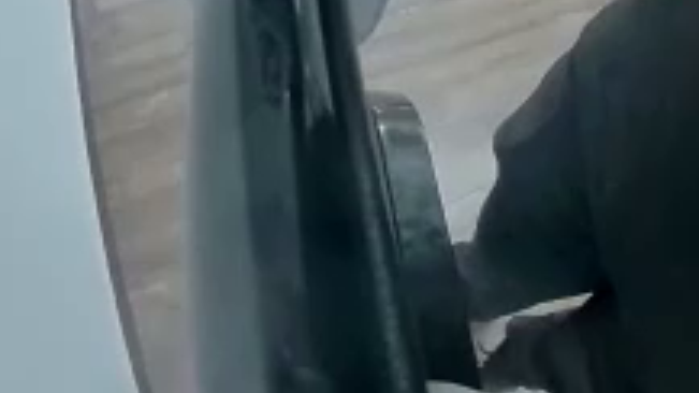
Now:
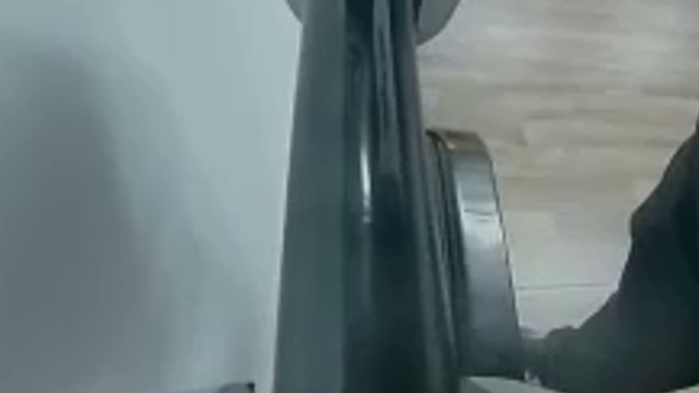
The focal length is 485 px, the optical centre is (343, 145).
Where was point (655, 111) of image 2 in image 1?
[451, 16]
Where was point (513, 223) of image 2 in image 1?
hidden
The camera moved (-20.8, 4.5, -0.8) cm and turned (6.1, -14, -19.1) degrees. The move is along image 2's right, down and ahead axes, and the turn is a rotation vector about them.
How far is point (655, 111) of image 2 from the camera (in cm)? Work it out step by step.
Match in image 1: (451, 16)
Lens distortion: too large to triangulate
Depth by eye: about 131.8 cm
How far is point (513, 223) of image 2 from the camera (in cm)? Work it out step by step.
Match in image 1: hidden, so can't triangulate
Depth by eye: about 111.4 cm
